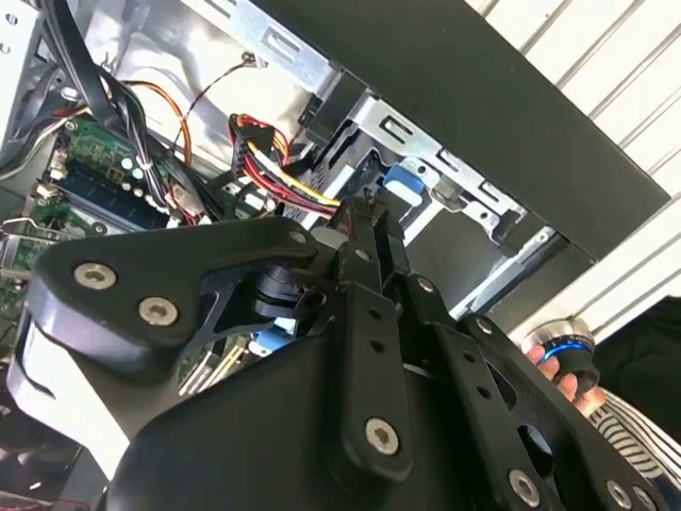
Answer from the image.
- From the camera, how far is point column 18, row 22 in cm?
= 13.2
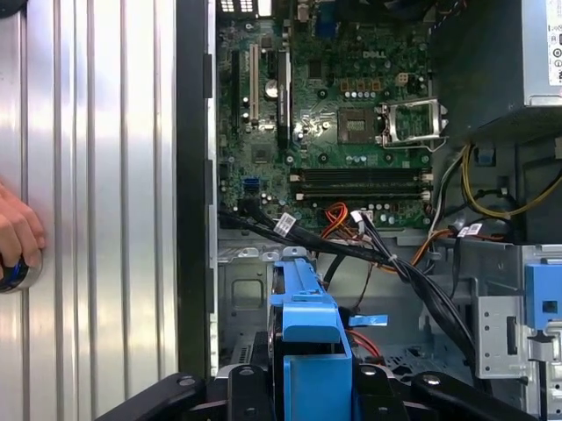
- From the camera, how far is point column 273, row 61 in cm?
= 39.2
